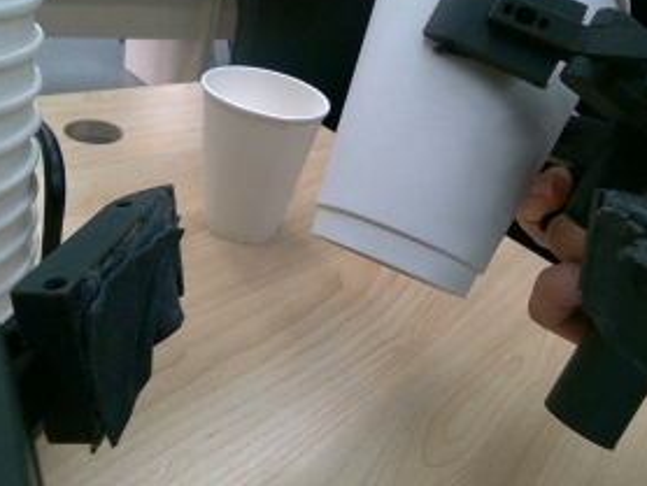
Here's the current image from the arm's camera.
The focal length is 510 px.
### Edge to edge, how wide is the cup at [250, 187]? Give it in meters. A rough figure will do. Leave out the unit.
0.07

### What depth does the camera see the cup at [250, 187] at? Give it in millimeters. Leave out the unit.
347

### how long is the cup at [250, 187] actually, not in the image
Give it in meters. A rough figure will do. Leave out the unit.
0.13

